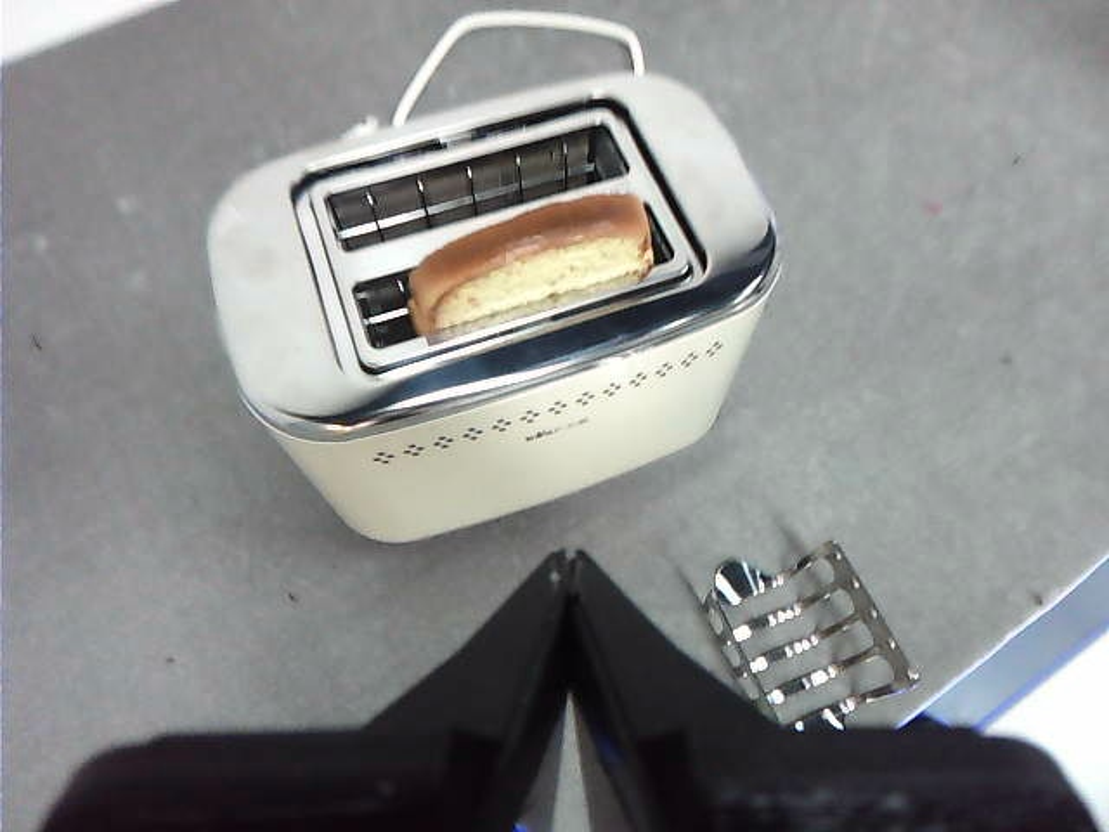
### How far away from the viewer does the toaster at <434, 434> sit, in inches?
13.1

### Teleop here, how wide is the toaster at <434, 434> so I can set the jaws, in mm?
250

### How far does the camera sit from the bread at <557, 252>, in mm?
311

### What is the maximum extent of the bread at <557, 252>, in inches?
3.9

